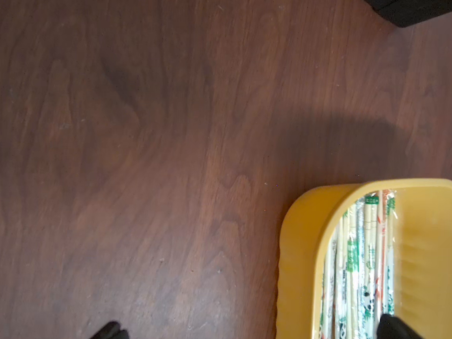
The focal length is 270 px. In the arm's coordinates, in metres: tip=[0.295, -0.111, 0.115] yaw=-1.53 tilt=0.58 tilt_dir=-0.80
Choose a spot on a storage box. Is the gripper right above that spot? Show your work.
Storage box: at (295, 281)
Spot straight below the gripper: (192, 238)
Gap right in the picture ≈ 0.062 m
Gap up in the picture ≈ -0.027 m
Picture right, in the arm's axes = (cos(yaw), sin(yaw)) = (cos(-1.53), sin(-1.53)) = (0.041, -0.999)
Picture up, in the arm's axes = (-sin(yaw), cos(yaw)) = (0.999, 0.041)
Move = gap right · picture right + gap up · picture up = 0.062 · (0.041, -0.999) + (-0.027) · (0.999, 0.041) = (-0.024, -0.063) m
Target = tip + move = (0.295, -0.111) + (-0.024, -0.063) = (0.271, -0.174) m
Length of the move = √((-0.024)² + (-0.063)²) = 0.067 m
Lined up (within 0.02 m)? 0.067 ≥ 0.02, so no
